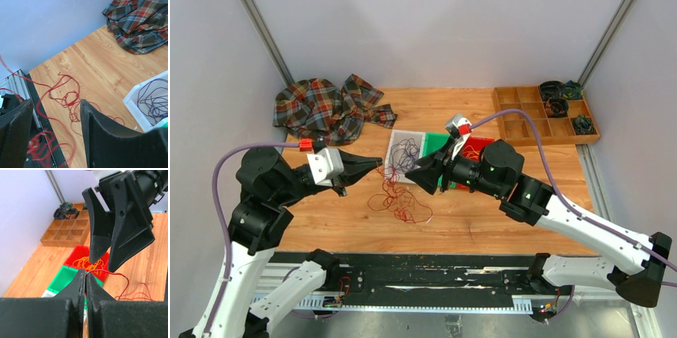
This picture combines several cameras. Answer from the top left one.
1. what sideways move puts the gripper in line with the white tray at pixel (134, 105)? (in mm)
Right: 209 millimeters
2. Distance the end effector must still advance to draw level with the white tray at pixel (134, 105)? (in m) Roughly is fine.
0.15 meters
